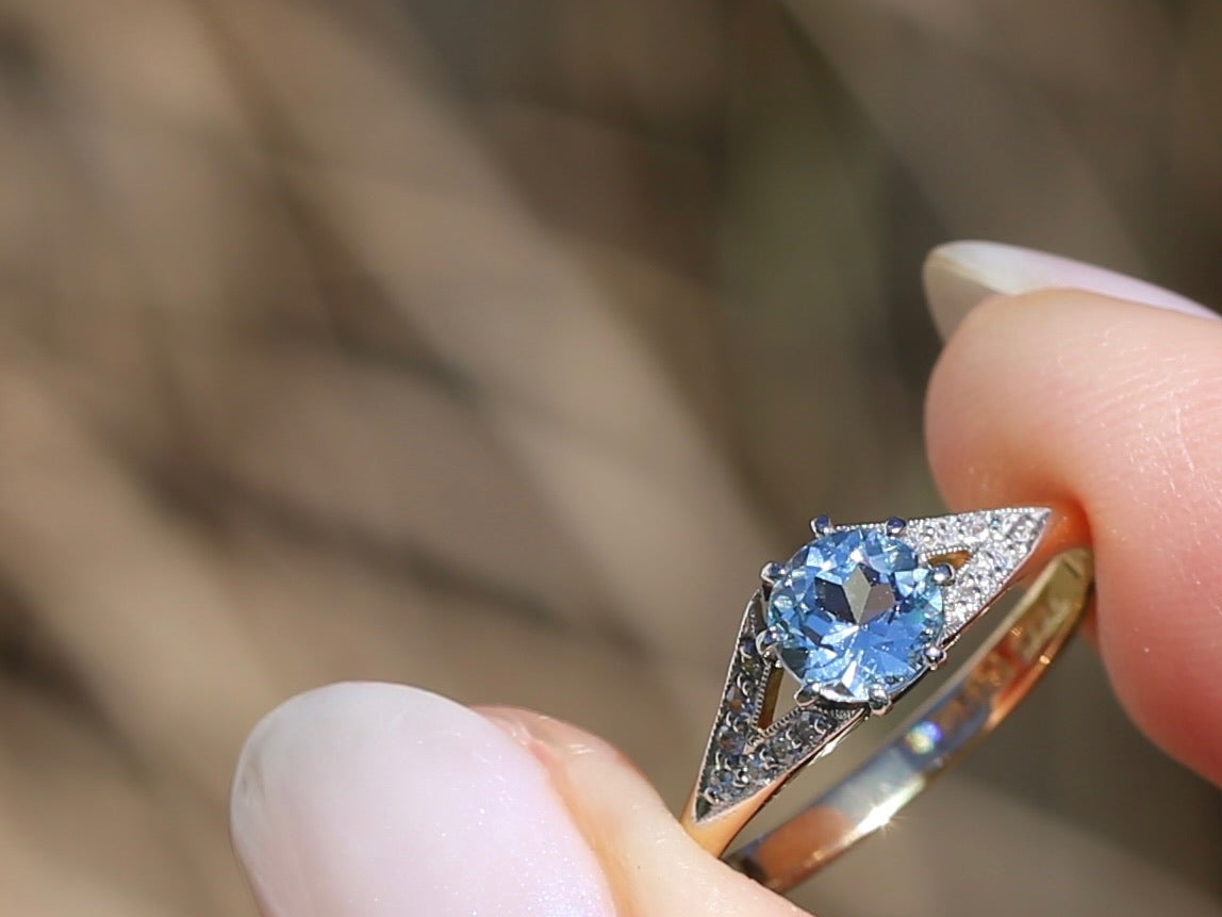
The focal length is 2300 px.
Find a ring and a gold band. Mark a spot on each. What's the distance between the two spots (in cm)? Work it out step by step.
Ring: at (872, 660), depth ~ 7.5 cm
Gold band: at (926, 726), depth ~ 9.4 cm
Difference across the image ~ 0.4 cm
Depth difference = 9.4 - 7.5 = 1.9 cm
Distance = sqrt(difference across the image**2 + depth difference**2) = sqrt(0.4**2 + 1.9**2) = 1.9 cm
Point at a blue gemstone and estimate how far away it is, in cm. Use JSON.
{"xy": [855, 613], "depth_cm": 7.6}
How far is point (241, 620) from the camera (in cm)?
11.6
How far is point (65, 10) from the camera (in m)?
0.11
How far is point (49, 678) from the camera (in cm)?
11.4
